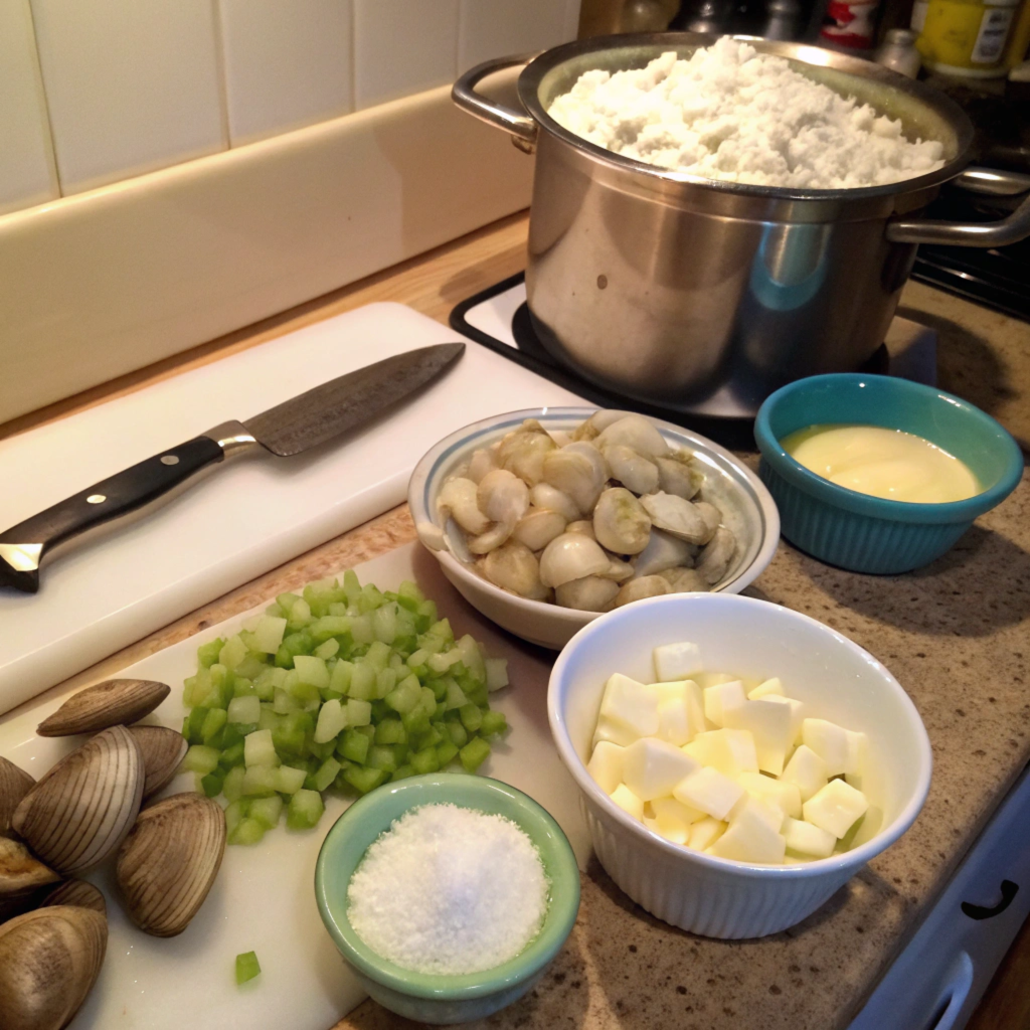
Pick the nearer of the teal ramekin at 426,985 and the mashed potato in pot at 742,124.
the teal ramekin
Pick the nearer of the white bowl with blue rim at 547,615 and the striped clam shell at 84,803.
the striped clam shell
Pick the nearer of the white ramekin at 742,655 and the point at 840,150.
the white ramekin at 742,655
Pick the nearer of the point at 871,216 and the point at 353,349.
the point at 871,216
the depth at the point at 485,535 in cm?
54.9 cm
